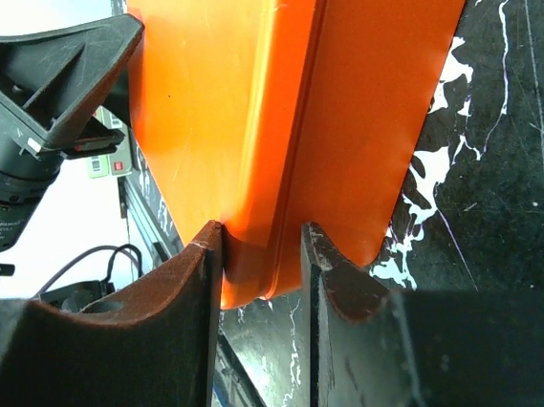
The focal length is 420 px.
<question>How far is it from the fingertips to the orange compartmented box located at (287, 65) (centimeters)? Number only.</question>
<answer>6.1</answer>
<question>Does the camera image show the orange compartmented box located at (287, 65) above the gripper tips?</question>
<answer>yes</answer>
